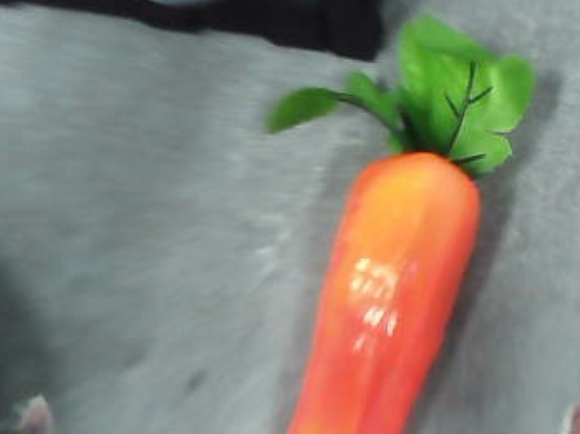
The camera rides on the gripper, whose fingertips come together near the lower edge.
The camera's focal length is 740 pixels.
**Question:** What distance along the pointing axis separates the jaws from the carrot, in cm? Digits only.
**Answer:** 8.2

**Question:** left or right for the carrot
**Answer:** right

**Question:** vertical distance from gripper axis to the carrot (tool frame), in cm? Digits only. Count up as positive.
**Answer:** 0.8

